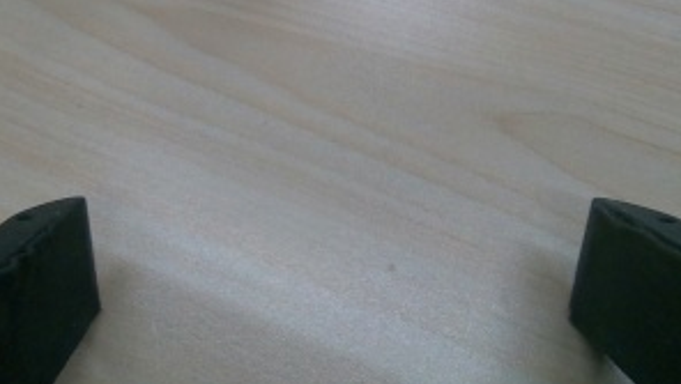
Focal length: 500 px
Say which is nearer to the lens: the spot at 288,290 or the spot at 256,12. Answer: The spot at 288,290
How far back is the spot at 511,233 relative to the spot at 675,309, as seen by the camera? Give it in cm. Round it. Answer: About 4 cm
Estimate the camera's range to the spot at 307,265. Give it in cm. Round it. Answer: About 10 cm
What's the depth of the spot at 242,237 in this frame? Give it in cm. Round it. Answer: About 11 cm
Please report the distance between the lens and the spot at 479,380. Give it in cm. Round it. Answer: About 10 cm
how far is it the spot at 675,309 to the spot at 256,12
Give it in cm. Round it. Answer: About 11 cm
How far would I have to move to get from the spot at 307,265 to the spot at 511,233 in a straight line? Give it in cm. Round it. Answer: About 4 cm
